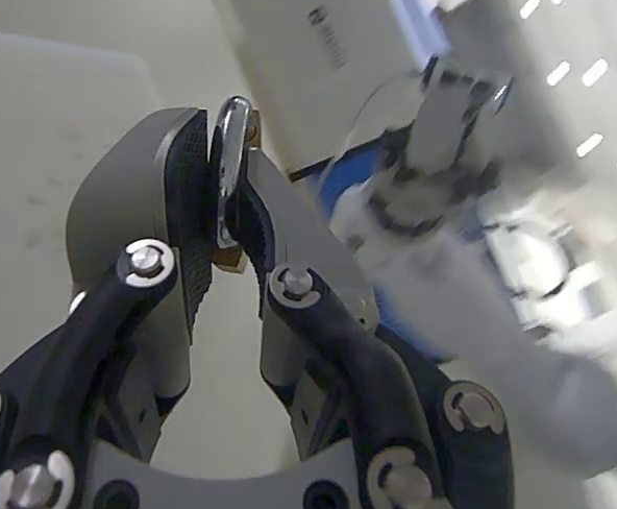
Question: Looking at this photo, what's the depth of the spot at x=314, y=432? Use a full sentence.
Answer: The range from the camera to the spot at x=314, y=432 is 0.09 meters.

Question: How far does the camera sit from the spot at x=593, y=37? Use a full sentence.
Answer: The estimated depth of the spot at x=593, y=37 from the camera is 6.64 meters.

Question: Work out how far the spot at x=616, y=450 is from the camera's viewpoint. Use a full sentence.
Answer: The spot at x=616, y=450 has a depth from the camera of 0.54 meters.

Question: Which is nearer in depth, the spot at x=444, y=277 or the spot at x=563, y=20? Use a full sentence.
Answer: Out of the spot at x=444, y=277 and the spot at x=563, y=20, closest to the camera is the spot at x=444, y=277.

